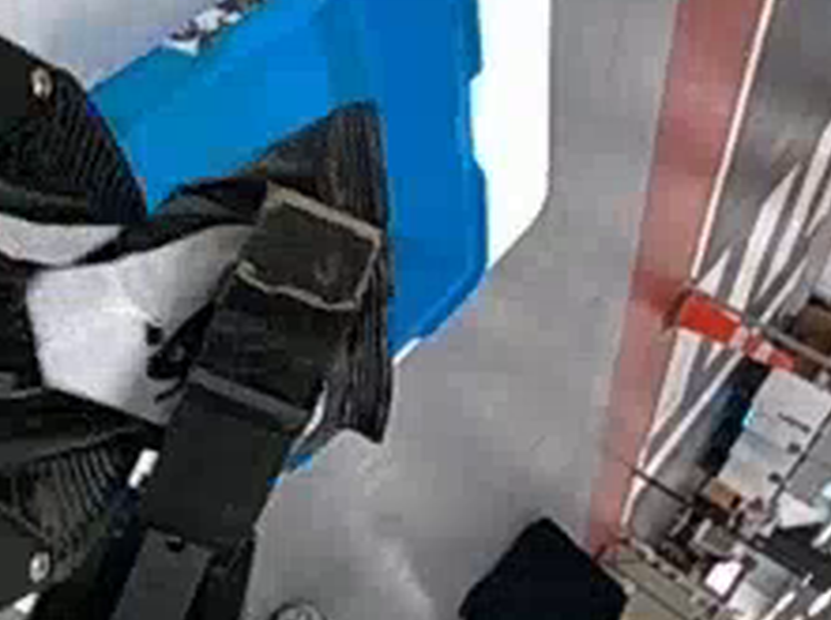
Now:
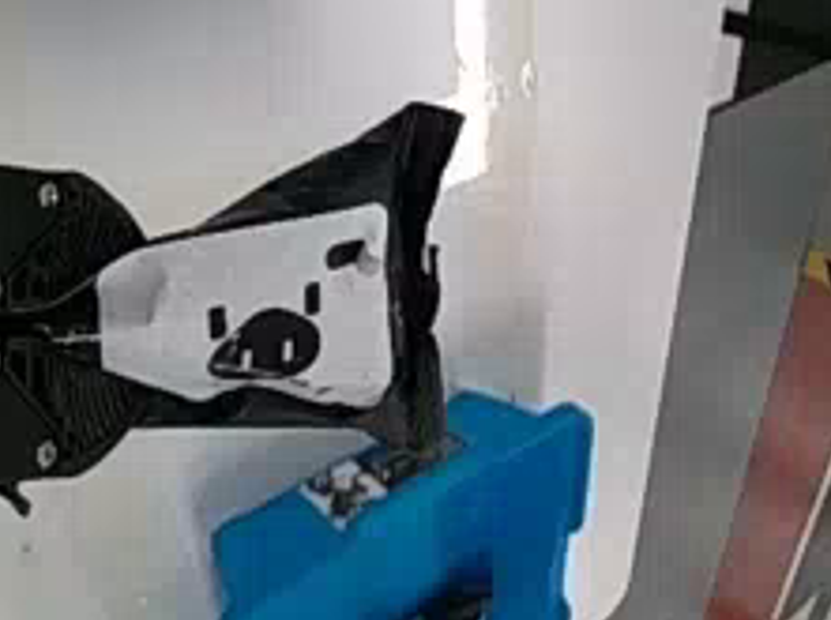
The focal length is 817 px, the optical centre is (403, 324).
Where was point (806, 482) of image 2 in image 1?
[712, 148]
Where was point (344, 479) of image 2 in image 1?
[207, 22]
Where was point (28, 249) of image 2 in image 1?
moved
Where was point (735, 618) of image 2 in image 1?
[657, 282]
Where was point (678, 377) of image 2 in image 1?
[579, 44]
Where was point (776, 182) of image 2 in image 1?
out of view
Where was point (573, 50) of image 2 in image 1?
out of view
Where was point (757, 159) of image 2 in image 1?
out of view
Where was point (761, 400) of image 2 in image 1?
[663, 59]
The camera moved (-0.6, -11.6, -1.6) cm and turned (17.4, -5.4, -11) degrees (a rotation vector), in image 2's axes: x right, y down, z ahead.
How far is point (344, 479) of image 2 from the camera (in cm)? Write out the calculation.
Match in image 1: (207, 22)
Lens distortion: small
Without the rotation = (207, 22) rotated by (-17.4, 5.4, 11) degrees = (330, 262)
Shift in y = 262 - 479 = -217 px
Pixels from centre = 262 - 324 = -62 px
Depth = (focal length * move down - pixels from centre * move ahead) / shift = (817 * (-11.6) - (-62) * (-1.6)) / (-217) = (-9477.2 - 99.2) / (-217) = -9576.4 / (-217) = 44.1 cm
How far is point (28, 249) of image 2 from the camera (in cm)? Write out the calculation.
Match in image 1: it moved, so can't triangulate
Estimated depth ≈ 15.2 cm
